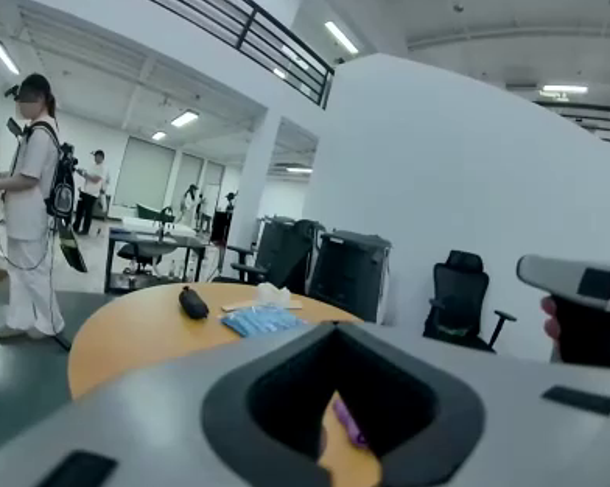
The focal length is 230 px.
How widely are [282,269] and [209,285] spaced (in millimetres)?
828

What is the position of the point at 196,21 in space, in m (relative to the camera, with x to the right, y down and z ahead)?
(-1.291, -2.363, 1.804)

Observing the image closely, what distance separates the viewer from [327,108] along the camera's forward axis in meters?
3.136

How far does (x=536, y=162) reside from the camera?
1.405 metres

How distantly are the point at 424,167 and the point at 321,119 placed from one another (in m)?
1.766

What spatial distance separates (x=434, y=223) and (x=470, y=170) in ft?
2.062

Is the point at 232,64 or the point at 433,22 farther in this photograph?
the point at 433,22

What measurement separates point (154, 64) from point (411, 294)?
12.791 ft

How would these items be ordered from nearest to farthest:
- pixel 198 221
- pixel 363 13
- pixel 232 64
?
1. pixel 232 64
2. pixel 363 13
3. pixel 198 221

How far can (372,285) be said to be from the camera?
1.885 m

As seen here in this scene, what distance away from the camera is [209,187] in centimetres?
531.5

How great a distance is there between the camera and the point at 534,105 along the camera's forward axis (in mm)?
1337

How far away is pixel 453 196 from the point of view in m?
1.933

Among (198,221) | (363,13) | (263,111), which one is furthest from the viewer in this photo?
(198,221)

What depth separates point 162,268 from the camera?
2.695 m

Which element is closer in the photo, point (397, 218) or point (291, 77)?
point (397, 218)

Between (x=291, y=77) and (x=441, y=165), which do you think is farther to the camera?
(x=291, y=77)

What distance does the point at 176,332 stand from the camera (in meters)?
0.648

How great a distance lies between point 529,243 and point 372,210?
1601mm

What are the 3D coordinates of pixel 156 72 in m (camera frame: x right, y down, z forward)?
(-2.025, -2.126, 2.343)

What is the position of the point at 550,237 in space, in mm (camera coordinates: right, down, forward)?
(2038, 30, 1367)

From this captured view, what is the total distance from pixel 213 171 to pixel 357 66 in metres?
3.966

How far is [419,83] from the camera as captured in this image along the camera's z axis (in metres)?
2.136
